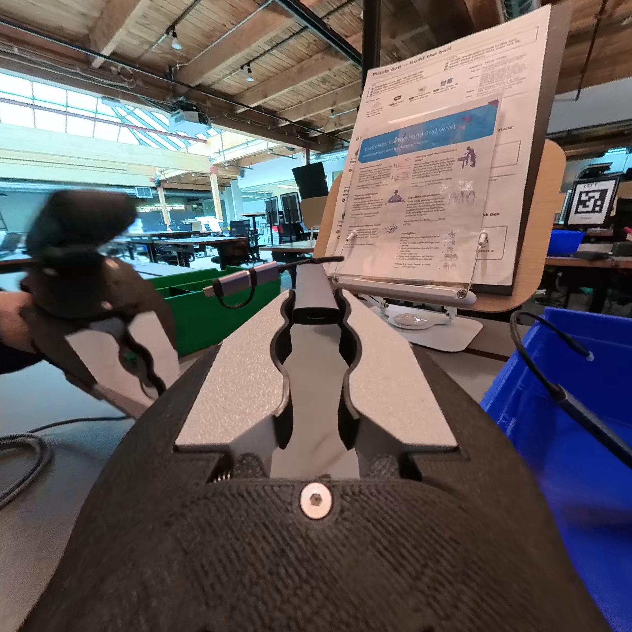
Prompt: Say the depth of pixel [541, 293]. Tell me briefly.
Response: Maybe 2872 mm.

Prompt: How far into the scene is pixel [322, 289], counting from the camera? Answer in a sentence.
Response: The camera is 139 mm from pixel [322, 289].

Prompt: Quick one: depth of pixel [384, 115]? Tell me briefly.
Response: 486 mm.

Prompt: Which is farther out, pixel [476, 15] or pixel [440, 369]? Answer in a sentence.
Response: It would be pixel [476, 15].

Prompt: Estimate depth: pixel [465, 6]. Tell me briefly.
Response: Maybe 2643 mm.

